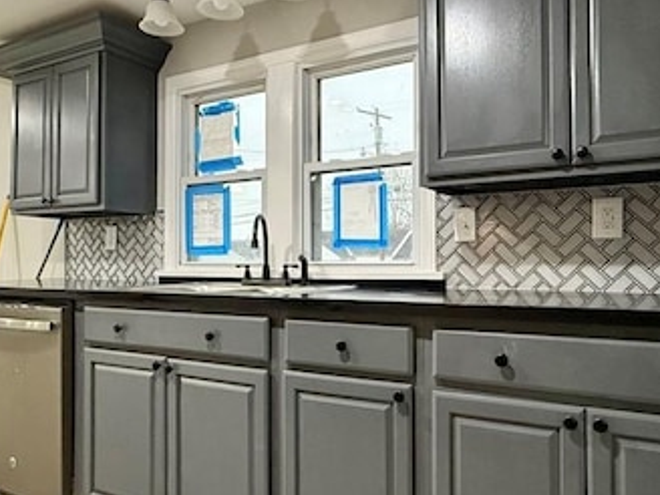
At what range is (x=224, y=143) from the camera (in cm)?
298

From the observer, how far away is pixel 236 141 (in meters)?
2.95

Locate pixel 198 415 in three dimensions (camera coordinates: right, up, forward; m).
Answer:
(-0.44, -0.57, 1.97)

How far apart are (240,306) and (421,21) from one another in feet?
3.69

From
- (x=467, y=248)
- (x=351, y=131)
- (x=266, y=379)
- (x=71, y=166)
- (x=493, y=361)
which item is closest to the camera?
(x=493, y=361)

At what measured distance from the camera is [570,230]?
1.95 meters

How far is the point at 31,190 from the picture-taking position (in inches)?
130

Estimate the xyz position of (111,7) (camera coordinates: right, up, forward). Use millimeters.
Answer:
(-1073, 1195, 2951)

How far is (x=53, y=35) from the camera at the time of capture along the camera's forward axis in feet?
10.2

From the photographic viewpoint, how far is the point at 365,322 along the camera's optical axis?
163cm

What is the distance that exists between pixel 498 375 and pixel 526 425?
14cm

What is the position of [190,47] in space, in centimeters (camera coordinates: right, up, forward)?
(-72, 104, 306)

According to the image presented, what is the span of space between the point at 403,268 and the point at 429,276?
130 millimetres

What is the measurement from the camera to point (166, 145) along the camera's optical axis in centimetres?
313

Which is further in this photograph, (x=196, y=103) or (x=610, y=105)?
(x=196, y=103)

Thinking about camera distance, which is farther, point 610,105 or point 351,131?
point 351,131

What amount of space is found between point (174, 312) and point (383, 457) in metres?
0.91

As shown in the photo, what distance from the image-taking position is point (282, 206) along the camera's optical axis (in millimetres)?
2674

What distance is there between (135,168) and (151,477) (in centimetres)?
163

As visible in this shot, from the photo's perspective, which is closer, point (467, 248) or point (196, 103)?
point (467, 248)

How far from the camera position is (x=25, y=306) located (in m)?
2.50

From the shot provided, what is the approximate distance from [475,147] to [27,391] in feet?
6.80

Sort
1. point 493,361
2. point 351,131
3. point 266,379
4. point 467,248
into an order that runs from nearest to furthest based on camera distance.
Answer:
point 493,361, point 266,379, point 467,248, point 351,131
